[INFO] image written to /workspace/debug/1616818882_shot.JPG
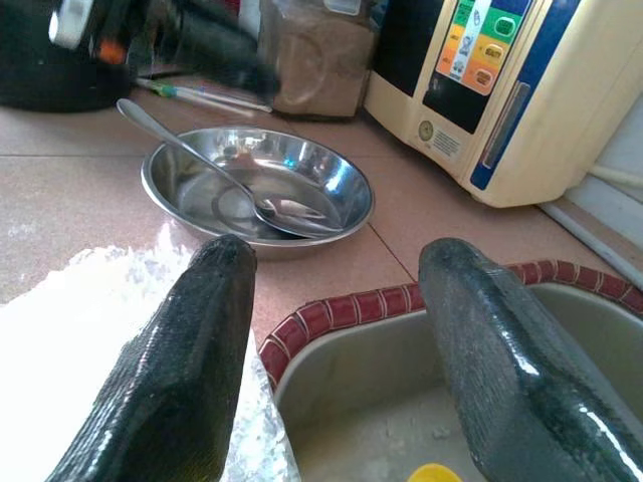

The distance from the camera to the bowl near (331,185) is 338 mm.
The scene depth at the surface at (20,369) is 152 mm.
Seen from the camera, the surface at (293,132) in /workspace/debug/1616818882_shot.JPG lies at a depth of 448 mm.
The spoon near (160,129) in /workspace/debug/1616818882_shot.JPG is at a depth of 288 mm.
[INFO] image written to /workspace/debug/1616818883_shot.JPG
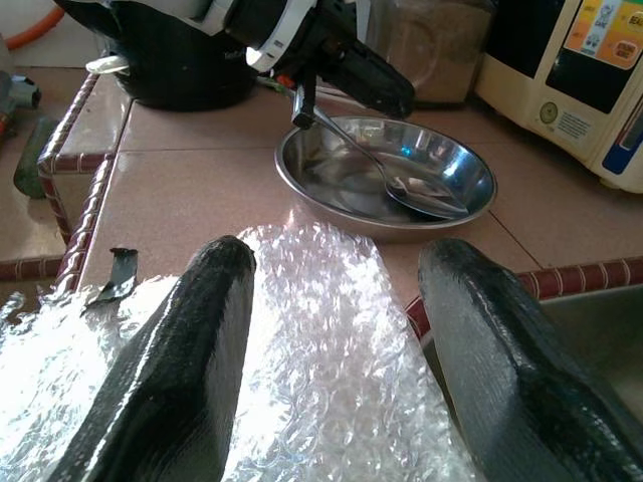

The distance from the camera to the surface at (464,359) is 76 mm.
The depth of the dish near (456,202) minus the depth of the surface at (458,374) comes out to 231 mm.
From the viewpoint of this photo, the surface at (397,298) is 182 mm away.
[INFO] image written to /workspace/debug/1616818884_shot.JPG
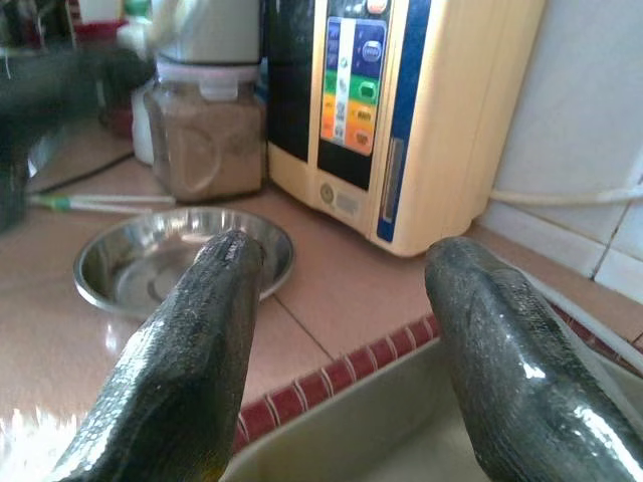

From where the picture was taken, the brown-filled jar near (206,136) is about 424 mm away.
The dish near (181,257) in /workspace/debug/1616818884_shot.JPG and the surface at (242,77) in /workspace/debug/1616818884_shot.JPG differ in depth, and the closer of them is the dish near (181,257) in /workspace/debug/1616818884_shot.JPG.
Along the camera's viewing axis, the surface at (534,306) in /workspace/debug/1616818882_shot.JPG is 67 mm out.
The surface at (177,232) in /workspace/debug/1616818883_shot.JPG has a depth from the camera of 279 mm.
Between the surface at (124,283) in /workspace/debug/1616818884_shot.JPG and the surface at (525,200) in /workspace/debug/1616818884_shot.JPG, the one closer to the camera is the surface at (124,283) in /workspace/debug/1616818884_shot.JPG.
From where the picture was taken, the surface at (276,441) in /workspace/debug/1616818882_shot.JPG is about 134 mm away.
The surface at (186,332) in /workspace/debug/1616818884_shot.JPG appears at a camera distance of 62 mm.
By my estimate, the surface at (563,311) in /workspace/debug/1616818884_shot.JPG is 327 mm from the camera.
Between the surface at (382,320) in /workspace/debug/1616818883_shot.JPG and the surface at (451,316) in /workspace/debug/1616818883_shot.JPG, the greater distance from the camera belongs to the surface at (382,320) in /workspace/debug/1616818883_shot.JPG.
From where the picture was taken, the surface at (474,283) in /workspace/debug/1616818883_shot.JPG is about 74 mm away.
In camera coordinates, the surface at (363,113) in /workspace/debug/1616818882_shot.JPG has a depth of 528 mm.
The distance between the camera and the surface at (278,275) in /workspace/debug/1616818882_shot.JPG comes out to 263 mm.
